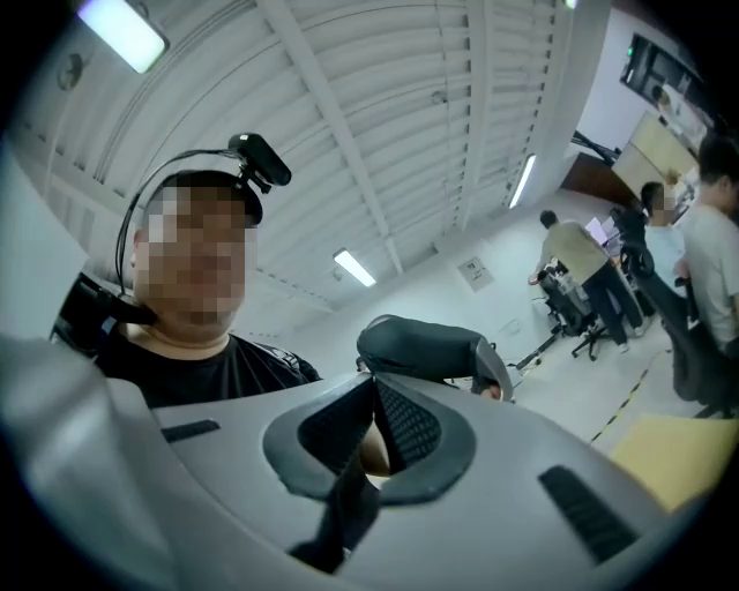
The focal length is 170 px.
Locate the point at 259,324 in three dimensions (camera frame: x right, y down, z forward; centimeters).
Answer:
(-236.2, 76.9, 321.2)

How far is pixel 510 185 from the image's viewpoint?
2.159 metres

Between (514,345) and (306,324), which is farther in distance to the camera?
(306,324)

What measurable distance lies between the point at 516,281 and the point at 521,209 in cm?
190.3

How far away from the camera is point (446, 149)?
5.552 feet

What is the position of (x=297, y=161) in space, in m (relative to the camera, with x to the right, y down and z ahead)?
(-0.661, -1.124, 1.258)

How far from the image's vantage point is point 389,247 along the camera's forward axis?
8.915ft

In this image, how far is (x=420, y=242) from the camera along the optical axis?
11.305ft

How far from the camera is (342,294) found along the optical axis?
3.903 m

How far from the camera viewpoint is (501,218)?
321.1 centimetres

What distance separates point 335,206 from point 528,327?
3.706 metres

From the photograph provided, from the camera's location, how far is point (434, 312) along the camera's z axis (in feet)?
10.480

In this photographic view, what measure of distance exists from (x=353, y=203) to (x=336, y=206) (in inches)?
8.52

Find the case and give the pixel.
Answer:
(422, 344)

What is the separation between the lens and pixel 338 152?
1.352 meters

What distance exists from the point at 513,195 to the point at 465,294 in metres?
2.097

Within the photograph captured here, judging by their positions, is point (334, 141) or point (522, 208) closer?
point (334, 141)

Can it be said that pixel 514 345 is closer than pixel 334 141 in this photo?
No
